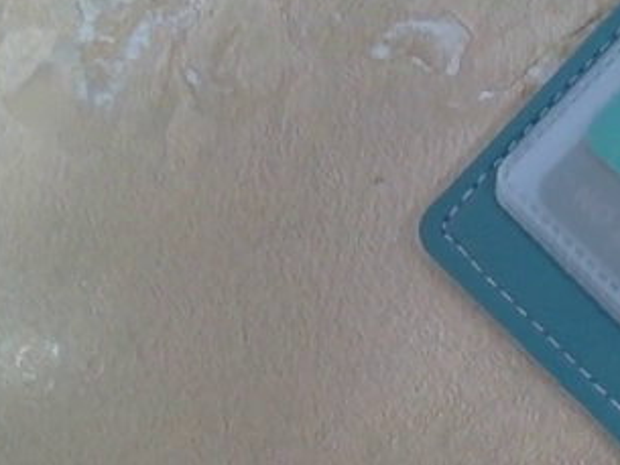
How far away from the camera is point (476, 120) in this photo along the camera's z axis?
0.12 m

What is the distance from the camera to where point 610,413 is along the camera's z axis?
0.332 ft

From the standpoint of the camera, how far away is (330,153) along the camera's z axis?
128 mm

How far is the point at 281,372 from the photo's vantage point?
12.5cm

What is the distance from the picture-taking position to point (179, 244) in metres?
0.14

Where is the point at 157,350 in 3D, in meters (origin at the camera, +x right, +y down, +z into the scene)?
(-0.025, 0.020, 0.135)

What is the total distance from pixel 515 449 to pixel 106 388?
0.07 m

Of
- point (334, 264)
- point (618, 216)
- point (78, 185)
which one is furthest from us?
point (78, 185)

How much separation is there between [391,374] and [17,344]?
70 mm

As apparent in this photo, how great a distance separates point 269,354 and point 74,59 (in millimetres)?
65

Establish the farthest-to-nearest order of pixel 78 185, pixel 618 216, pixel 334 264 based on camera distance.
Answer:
pixel 78 185 > pixel 334 264 > pixel 618 216

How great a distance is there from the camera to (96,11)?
151 mm

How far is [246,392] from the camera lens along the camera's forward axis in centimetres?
12.7

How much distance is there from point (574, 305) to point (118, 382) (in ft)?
0.25

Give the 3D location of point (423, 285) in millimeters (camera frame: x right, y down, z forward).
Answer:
(17, 8, 118)

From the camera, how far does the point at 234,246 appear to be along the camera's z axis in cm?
13.2

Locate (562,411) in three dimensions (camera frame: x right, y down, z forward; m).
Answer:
(0.035, 0.025, 0.106)

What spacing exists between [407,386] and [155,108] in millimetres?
65

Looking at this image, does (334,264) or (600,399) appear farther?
(334,264)

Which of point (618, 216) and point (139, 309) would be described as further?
point (139, 309)

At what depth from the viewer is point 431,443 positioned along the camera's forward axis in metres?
0.11

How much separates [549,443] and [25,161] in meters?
0.10
